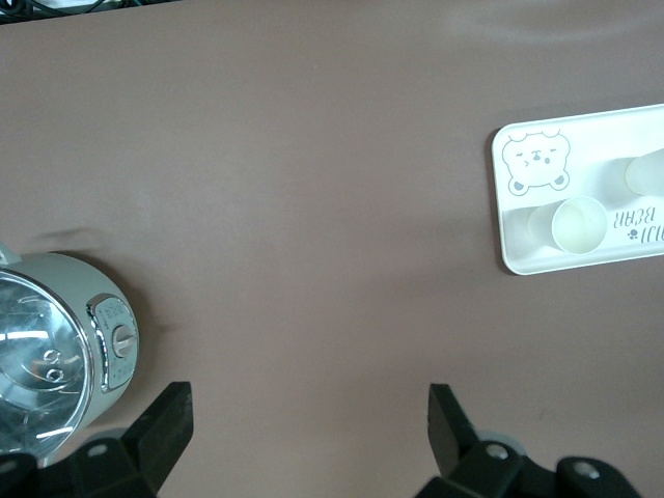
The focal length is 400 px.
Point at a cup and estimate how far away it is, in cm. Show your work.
Location: (573, 225)
Edge pixels: (568, 199), (568, 252)
Size in the image = 252 - 199 = 53 px
True size ≈ 6.9 cm
Distance = focal length × true size / size in the image = 400 × 6.9 / 53 = 52.1 cm
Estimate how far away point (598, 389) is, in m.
0.626
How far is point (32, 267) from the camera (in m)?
0.482
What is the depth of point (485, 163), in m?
0.589
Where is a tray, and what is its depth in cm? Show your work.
Location: (579, 156)
Edge pixels: (574, 117), (594, 264)
Size in the image = √((594 - 574)² + (264 - 117)²) = 148 px
True size ≈ 22.1 cm
Distance = focal length × true size / size in the image = 400 × 22.1 / 148 = 59.7 cm
